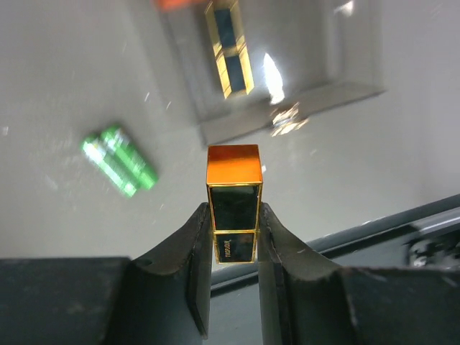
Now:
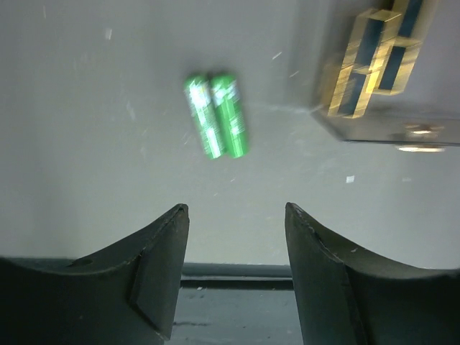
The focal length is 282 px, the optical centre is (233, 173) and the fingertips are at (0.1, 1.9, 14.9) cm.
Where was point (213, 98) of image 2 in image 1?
[107, 149]
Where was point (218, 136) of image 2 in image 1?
[126, 176]
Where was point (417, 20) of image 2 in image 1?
[233, 29]
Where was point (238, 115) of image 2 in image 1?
[135, 154]
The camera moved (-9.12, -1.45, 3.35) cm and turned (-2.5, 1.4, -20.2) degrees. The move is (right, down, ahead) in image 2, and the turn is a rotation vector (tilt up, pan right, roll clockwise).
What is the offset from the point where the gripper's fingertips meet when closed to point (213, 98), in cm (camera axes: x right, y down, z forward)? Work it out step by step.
Same point in image 1: (107, 149)
Lens distortion: small
Corrected for the turn = (107, 149) rotated by (2.5, -1.4, 20.2) degrees = (116, 92)
Shift in x = 116 - 213 = -97 px
Pixels from centre = 116 - 233 = -117 px
Depth = (focal length * move right - pixels from centre * move ahead) / shift = (282 * (-9.12) - (-117) * 3.35) / (-97) = (-2571.84 - (-391.95)) / (-97) = -2179.89 / (-97) = 22.5 cm
Right of the camera = (x - centre x) * depth / focal length = (213 - 233) * 22.5 / 282 = -1.6 cm
Down from the camera = (y - centre y) * depth / focal length = (98 - 173) * 22.5 / 282 = -6.0 cm
Offset = (right, down, depth) - fingertips = (-1.6, -6.0, 22.5) - (0.1, 1.9, 14.9) = (-1.7, -7.9, 7.6) cm
Is that point where the fingertips would close? no
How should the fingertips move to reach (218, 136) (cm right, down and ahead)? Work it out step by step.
Same point in image 1: (126, 176)
Lens distortion: small
Corrected for the turn = (126, 176) rotated by (2.5, -1.4, 20.2) degrees = (126, 125)
Shift in x = 126 - 218 = -92 px
Pixels from centre = 126 - 233 = -107 px
Depth = (focal length * move right - pixels from centre * move ahead) / shift = (282 * (-9.12) - (-107) * 3.35) / (-92) = (-2571.84 - (-358.45)) / (-92) = -2213.39 / (-92) = 24.1 cm
Right of the camera = (x - centre x) * depth / focal length = (218 - 233) * 24.1 / 282 = -1.3 cm
Down from the camera = (y - centre y) * depth / focal length = (136 - 173) * 24.1 / 282 = -3.2 cm
Offset = (right, down, depth) - fingertips = (-1.3, -3.2, 24.1) - (0.1, 1.9, 14.9) = (-1.4, -5.1, 9.2) cm
Is that point where the fingertips would close? no
